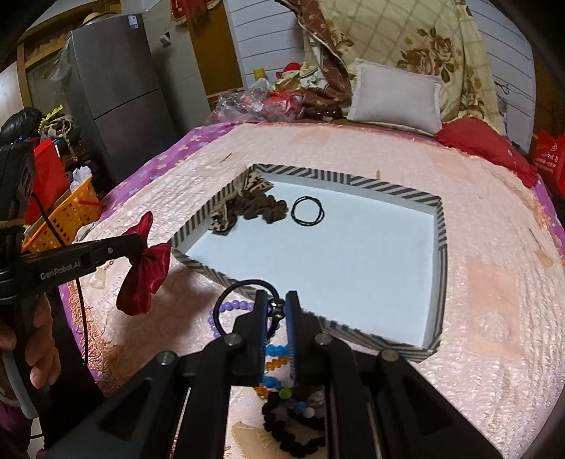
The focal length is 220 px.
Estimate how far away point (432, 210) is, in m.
0.255
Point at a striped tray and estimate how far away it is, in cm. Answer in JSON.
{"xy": [397, 195], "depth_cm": 27.8}
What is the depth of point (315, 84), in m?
0.773
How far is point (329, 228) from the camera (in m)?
0.284
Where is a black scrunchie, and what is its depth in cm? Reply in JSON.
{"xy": [304, 198], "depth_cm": 33.7}
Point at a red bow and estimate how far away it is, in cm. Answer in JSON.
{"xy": [148, 273], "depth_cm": 16.8}
